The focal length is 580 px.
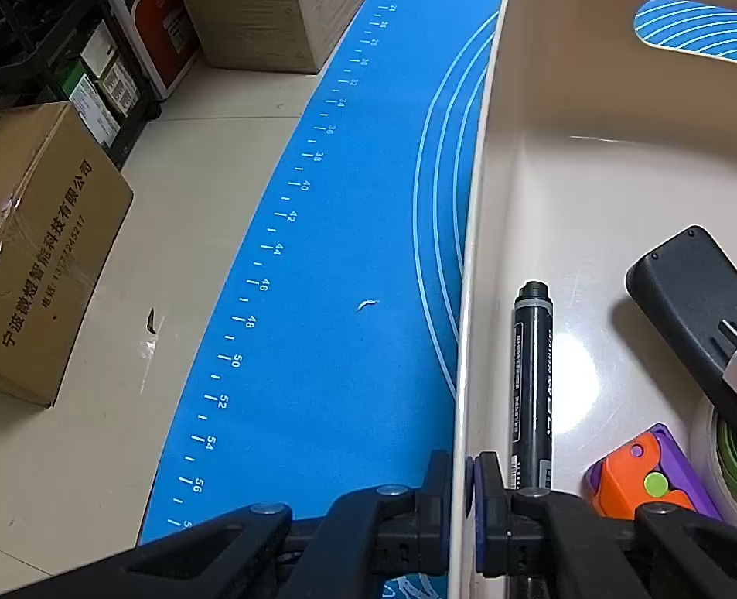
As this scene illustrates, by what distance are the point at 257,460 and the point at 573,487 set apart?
0.132 metres

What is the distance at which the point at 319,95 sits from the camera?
0.329m

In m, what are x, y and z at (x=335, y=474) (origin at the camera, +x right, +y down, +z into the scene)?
(-0.015, 0.071, 0.230)

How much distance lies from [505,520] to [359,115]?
10.47 inches

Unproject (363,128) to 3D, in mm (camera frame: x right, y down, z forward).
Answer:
(-4, -95, 311)

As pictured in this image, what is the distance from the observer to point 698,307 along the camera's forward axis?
0.658 feet

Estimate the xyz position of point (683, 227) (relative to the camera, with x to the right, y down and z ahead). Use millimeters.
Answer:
(155, -38, 255)

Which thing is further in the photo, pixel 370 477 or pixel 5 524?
pixel 5 524

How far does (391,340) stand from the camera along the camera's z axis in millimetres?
252

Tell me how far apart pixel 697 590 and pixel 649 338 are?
0.195m

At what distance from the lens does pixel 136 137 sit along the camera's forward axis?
100.1cm

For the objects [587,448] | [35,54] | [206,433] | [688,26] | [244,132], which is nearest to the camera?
[587,448]

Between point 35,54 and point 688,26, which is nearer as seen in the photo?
point 688,26

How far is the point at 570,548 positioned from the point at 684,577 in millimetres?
17

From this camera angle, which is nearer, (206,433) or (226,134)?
(206,433)

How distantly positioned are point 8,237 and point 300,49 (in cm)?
58.7

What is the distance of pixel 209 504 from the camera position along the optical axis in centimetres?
23.3

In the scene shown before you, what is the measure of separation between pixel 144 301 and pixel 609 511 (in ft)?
2.609

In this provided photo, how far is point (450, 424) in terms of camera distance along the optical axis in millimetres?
231

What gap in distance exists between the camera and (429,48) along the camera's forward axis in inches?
13.20

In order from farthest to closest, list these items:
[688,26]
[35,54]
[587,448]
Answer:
[35,54]
[688,26]
[587,448]

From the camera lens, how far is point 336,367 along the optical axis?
251mm

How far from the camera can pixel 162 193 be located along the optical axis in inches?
36.99
